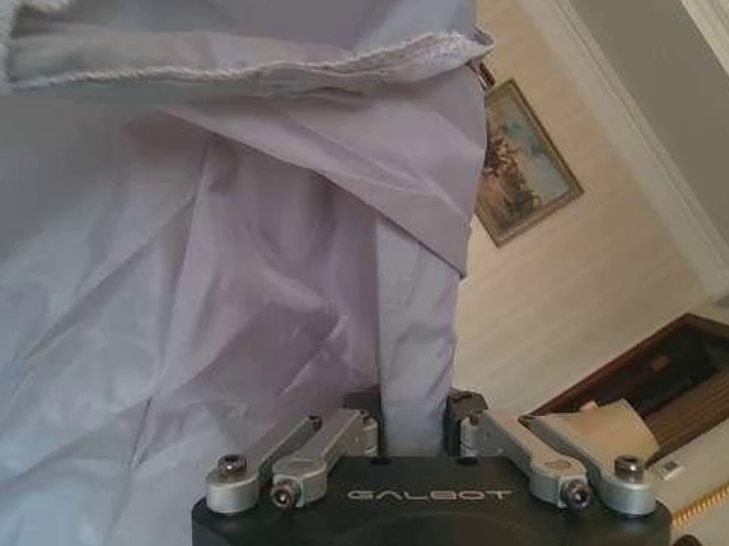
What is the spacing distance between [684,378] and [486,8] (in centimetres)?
247.1

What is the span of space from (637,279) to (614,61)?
4.254 feet

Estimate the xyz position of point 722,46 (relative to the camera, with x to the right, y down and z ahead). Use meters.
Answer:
(1.530, -0.972, 2.467)

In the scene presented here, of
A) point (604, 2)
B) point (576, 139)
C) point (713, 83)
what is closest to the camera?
point (713, 83)

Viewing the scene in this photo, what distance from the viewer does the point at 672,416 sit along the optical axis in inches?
102.90

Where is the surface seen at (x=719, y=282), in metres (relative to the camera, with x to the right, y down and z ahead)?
(2.161, 0.056, 3.534)

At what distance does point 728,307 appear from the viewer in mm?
3267

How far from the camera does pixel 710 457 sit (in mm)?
2247

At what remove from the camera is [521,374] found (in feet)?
11.980

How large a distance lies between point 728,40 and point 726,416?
1.594 meters

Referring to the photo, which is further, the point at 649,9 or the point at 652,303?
the point at 652,303

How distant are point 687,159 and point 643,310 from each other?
929 millimetres

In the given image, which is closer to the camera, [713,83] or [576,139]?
[713,83]

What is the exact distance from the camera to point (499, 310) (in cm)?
363.1

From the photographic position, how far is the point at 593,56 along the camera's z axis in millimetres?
3465

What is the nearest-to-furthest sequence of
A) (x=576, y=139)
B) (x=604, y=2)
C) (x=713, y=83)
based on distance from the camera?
1. (x=713, y=83)
2. (x=604, y=2)
3. (x=576, y=139)

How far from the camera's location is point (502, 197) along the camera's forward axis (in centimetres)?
356.7

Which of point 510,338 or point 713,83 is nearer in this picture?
point 713,83

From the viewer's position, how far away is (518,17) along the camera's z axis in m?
3.492

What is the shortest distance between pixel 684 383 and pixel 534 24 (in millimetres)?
2298

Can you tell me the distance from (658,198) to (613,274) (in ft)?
1.737

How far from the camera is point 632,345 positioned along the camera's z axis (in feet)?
11.788

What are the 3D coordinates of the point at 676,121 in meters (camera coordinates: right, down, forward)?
(1.692, -0.821, 3.144)
